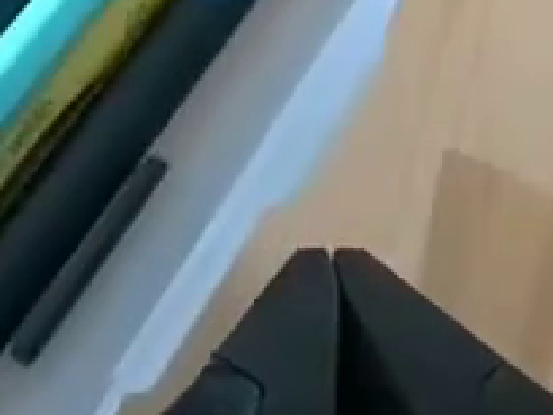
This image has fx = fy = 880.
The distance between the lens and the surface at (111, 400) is 12.2 cm.
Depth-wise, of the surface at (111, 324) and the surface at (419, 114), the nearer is the surface at (111, 324).
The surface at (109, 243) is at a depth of 12.1 cm.
